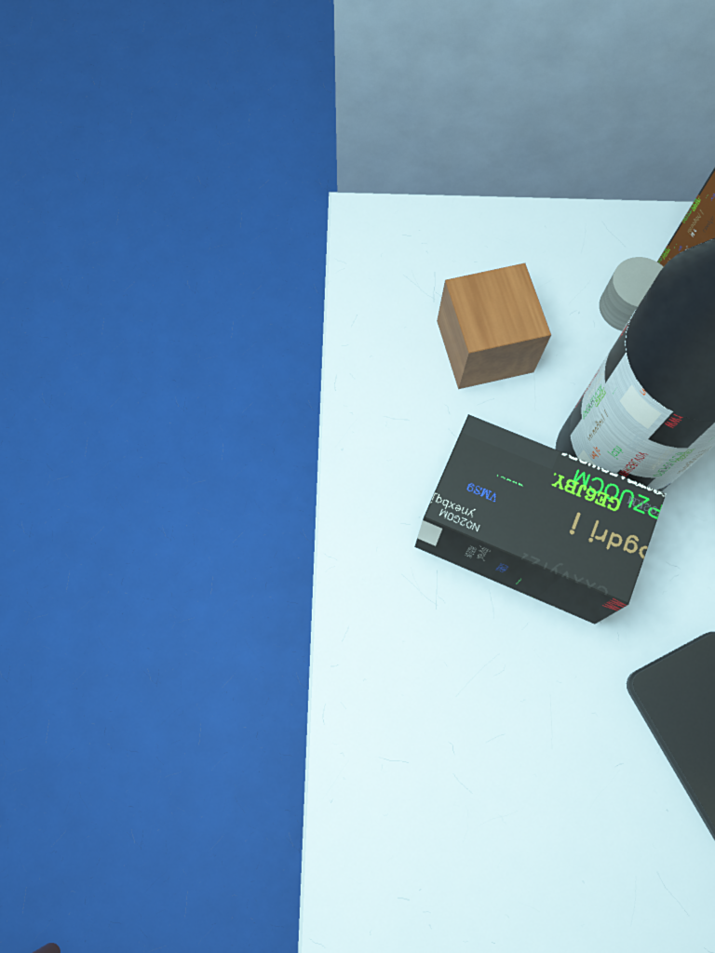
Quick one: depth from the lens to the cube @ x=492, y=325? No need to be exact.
I'd say 53 cm.
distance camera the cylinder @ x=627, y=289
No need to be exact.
It's roughly 56 cm from the lens.
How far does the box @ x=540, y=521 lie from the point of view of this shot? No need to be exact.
Roughly 47 cm.
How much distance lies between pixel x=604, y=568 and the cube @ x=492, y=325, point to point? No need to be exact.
My estimate is 17 cm.
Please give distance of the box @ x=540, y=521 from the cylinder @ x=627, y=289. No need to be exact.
Around 19 cm.
